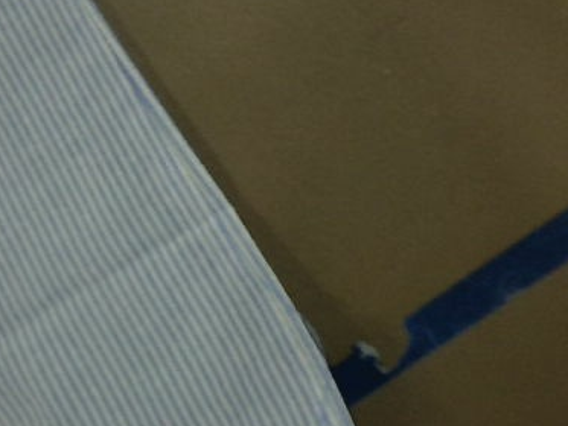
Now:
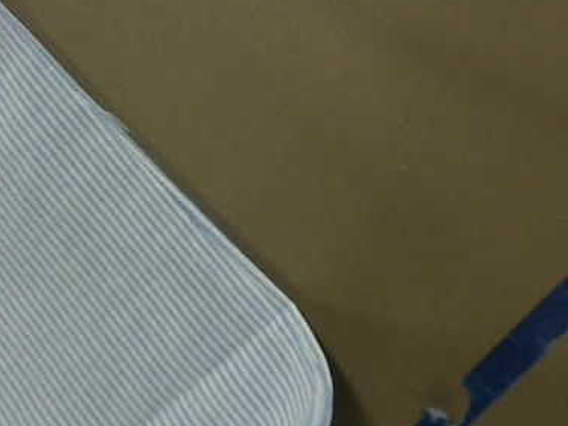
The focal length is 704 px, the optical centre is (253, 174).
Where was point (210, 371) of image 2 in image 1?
[124, 266]
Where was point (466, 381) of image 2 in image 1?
[409, 320]
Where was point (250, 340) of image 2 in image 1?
[175, 238]
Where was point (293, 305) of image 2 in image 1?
[231, 206]
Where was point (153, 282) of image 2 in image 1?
[78, 154]
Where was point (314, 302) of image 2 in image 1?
[256, 206]
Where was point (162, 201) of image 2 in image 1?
[106, 65]
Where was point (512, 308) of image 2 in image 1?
[479, 249]
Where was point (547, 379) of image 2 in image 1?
[503, 336]
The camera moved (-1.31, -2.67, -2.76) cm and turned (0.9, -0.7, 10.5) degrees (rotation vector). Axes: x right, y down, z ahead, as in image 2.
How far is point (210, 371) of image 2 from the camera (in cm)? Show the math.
Match in image 1: (124, 266)
Lens distortion: small
Corrected for the turn = (124, 266) rotated by (-0.9, 0.7, -10.5) degrees = (152, 298)
Shift in y = 298 - 371 = -73 px
Pixels from centre = 298 - 174 = 124 px
Depth = (focal length × move down - pixels from centre × move ahead) / shift = (704 × (-2.67) - 124 × (-2.76)) / (-73) = (-1879.68 - (-342.24)) / (-73) = -1537.44 / (-73) = 21.1 cm
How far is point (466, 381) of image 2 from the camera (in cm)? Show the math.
Match in image 1: (409, 320)
Lens distortion: small
Corrected for the turn = (409, 320) rotated by (-0.9, 0.7, -10.5) degrees = (444, 300)
Shift in y = 300 - 381 = -81 px
Pixels from centre = 300 - 174 = 126 px
Depth = (focal length × move down - pixels from centre × move ahead) / shift = (704 × (-2.67) - 126 × (-2.76)) / (-81) = (-1879.68 - (-347.76)) / (-81) = -1531.92 / (-81) = 18.9 cm
